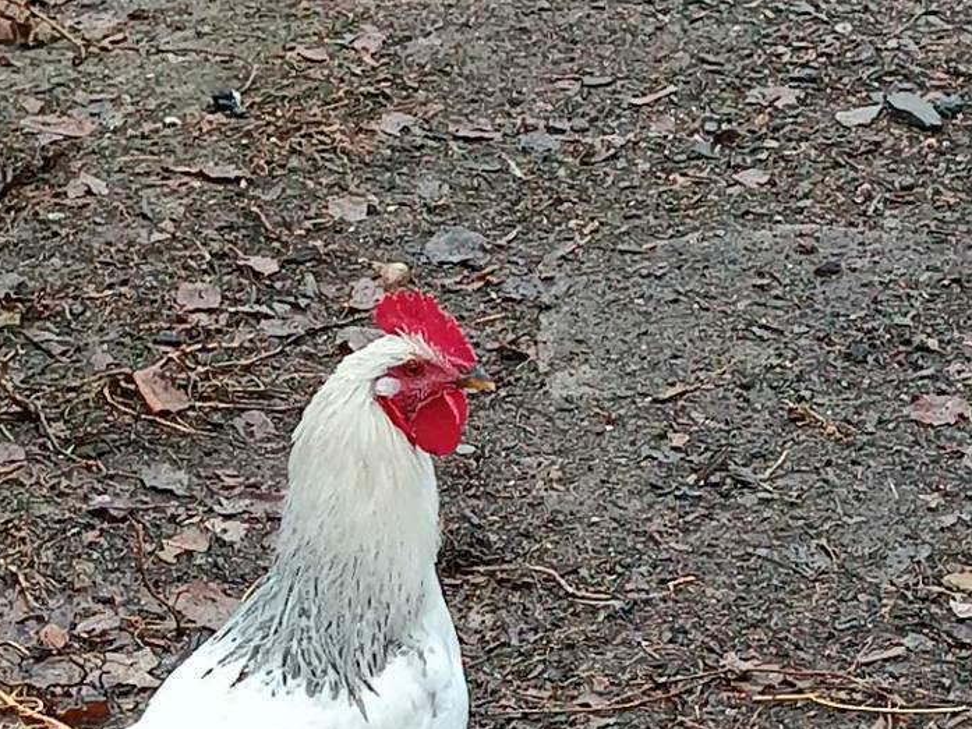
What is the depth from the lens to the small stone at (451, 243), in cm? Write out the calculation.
Opposite edges: (422, 250), (486, 242)
Physical span parallel to the image plane ≈ 19.0 cm
Span in the image = √((486 − 422)² + (250 − 242)²) = 64 px
Focal length ≈ 1990 px
Distance = focal length × physical span ÷ span in the image = 1990 × 19.0 ÷ 64 = 590.8 cm
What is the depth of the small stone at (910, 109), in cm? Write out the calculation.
Opposite edges: (885, 95), (942, 125)
Physical span parallel to the image plane ≈ 20.5 cm
Span in the image = √((942 − 885)² + (125 − 95)²) = 64 px
Distance = focal length × physical span ÷ span in the image = 1990 × 20.5 ÷ 64 = 637.4 cm
